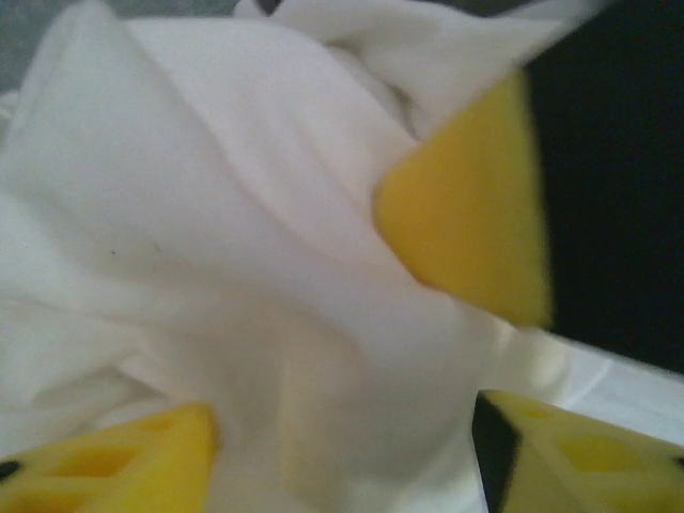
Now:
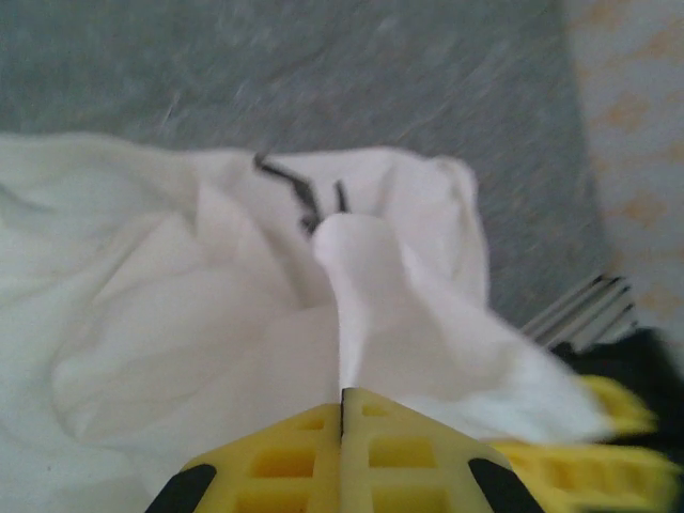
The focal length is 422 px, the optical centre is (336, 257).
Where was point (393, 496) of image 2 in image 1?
moved
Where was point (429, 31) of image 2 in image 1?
out of view
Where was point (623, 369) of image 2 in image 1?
moved
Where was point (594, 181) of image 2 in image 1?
out of view
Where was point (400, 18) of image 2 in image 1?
out of view
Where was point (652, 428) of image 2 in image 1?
moved
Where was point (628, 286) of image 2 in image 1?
out of view
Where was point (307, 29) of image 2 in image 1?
out of view
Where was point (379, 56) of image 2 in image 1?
out of view
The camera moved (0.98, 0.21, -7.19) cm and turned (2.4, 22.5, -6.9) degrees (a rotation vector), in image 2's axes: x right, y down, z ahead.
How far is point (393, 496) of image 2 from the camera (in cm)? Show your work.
Same point in image 1: it moved, so can't triangulate
Estimated depth: about 5.8 cm
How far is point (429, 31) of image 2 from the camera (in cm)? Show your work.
Same point in image 1: out of view, so can't triangulate
Estimated depth: about 40.3 cm
